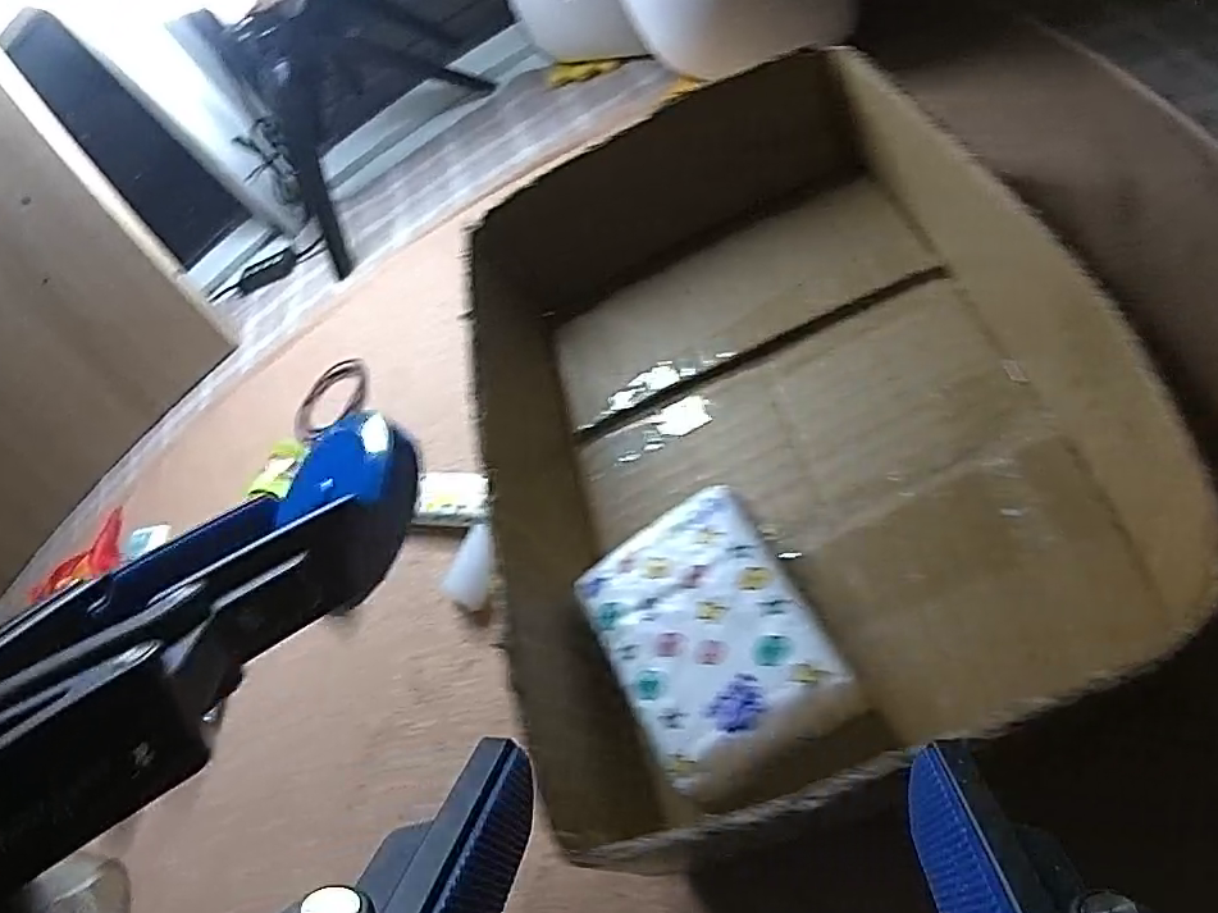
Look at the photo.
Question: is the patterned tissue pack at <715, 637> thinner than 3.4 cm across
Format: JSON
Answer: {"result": false}

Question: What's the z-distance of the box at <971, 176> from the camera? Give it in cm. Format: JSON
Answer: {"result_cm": 21.6}

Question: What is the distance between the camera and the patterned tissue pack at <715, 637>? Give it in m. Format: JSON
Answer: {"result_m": 0.207}

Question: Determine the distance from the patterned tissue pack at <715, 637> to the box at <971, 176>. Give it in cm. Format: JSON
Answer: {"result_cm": 15.9}

